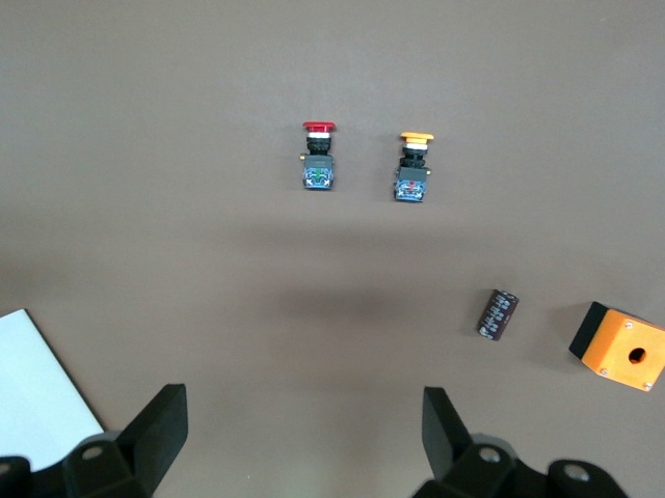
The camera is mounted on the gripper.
Pixel (310, 44) has a depth from the camera of 47 cm.
The 3D distance between pixel (25, 86) and pixel (549, 302) comes to 72 cm.
Taking depth into account, pixel (370, 273) and pixel (310, 44) are 29 cm apart.
Looking through the camera, pixel (476, 161) is about 50 cm away.
The image puts pixel (57, 38) at a depth of 48 cm.
A straight line from pixel (476, 161) to pixel (43, 157) would be 55 cm long.
Pixel (43, 157) sits 51 cm from the camera.
The distance between the lens and pixel (370, 273) is 53 cm.
